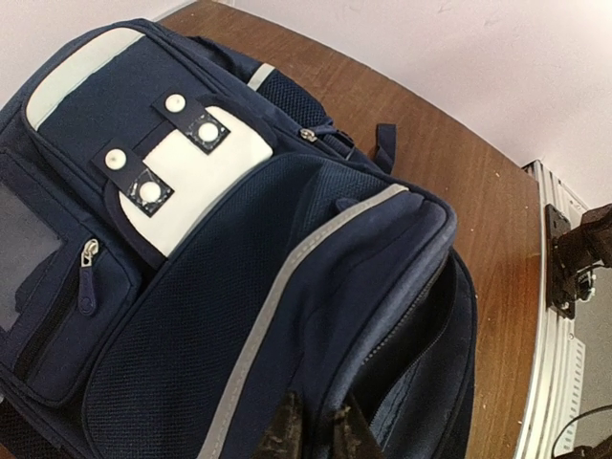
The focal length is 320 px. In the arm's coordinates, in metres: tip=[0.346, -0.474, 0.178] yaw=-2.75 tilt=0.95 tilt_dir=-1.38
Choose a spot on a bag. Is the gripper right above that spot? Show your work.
Bag: pixel (239, 288)
Spot straight below the gripper: (317, 406)
Offset right in the picture ≈ -0.026 m
Offset up in the picture ≈ 0.063 m
Picture right, in the arm's axes = (cos(yaw), sin(yaw)) = (cos(-2.75), sin(-2.75)) = (-0.924, -0.382)
Picture up, in the arm's axes = (-sin(yaw), cos(yaw)) = (0.382, -0.924)
Move = offset right × picture right + offset up × picture up = -0.026 × (-0.924, -0.382) + 0.063 × (0.382, -0.924) = (0.048, -0.048) m
Target = tip + move = (0.346, -0.474) + (0.048, -0.048) = (0.394, -0.522) m
Length of the move = √(0.048² + (-0.048)²) = 0.068 m
Lined up (within 0.02 m)? 0.068 ≥ 0.02, so no
